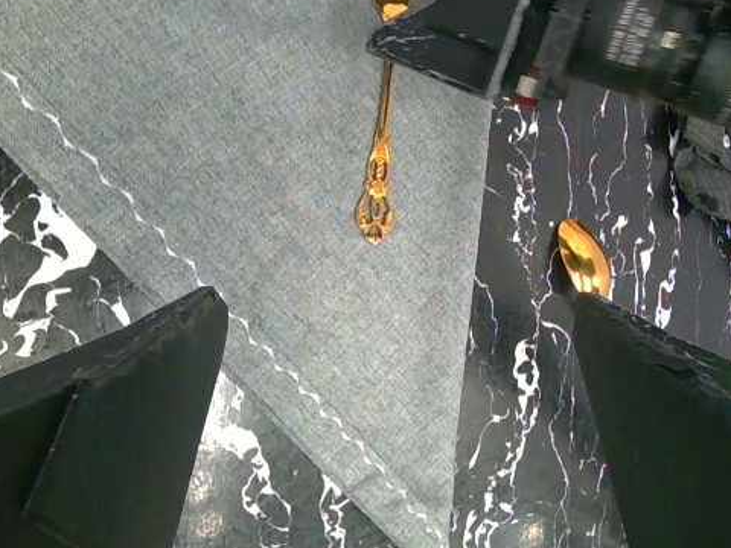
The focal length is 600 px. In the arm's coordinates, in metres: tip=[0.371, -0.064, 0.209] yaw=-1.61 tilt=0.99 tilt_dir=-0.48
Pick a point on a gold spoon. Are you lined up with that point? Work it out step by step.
Gold spoon: at (588, 268)
Where the gripper would land if lowered straight down: (204, 257)
Error right in the image ≈ 0.288 m
Error up in the image ≈ -0.016 m
Image right, in the arm's axes = (cos(yaw), sin(yaw)) = (cos(-1.61), sin(-1.61)) = (-0.039, -0.999)
Image up, in the arm's axes = (-sin(yaw), cos(yaw)) = (0.999, -0.039)
Move = error right × image right + error up × image up = 0.288 × (-0.039, -0.999) + (-0.016) × (0.999, -0.039) = (-0.027, -0.287) m
New position = tip + move = (0.371, -0.064) + (-0.027, -0.287) = (0.344, -0.351) m
Distance to move = √((-0.027)² + (-0.287)²) = 0.288 m
Lined up (within 0.02 m)? 0.288 ≥ 0.02, so no
